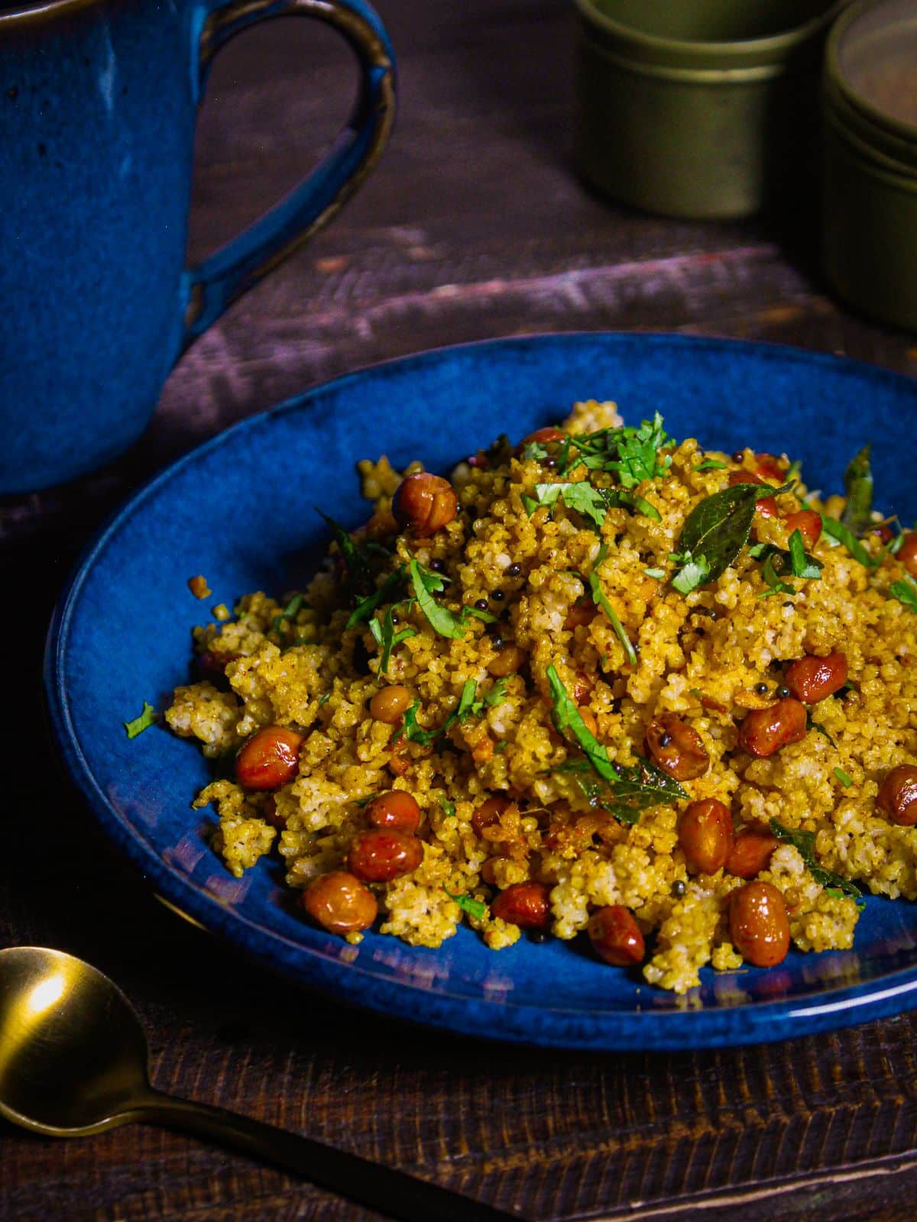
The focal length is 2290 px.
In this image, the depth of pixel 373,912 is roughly 38 centimeters.
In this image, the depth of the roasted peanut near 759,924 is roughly 38 centimeters.
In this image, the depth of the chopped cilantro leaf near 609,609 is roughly 39 centimeters.
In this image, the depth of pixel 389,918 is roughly 39 centimeters.
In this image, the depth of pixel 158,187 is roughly 46 centimeters.
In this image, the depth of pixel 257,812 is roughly 41 centimeters.
